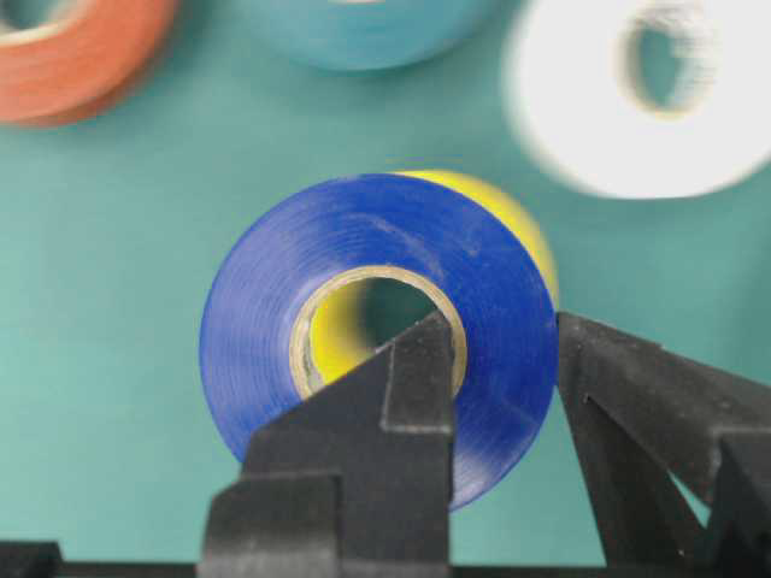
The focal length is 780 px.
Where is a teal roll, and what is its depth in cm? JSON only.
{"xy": [362, 25], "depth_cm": 20.5}
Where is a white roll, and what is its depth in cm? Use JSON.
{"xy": [637, 96], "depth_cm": 22.6}
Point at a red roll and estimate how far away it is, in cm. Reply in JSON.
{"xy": [71, 54], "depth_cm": 19.9}
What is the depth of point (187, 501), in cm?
23.2
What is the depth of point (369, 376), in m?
0.110
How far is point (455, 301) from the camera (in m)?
0.153
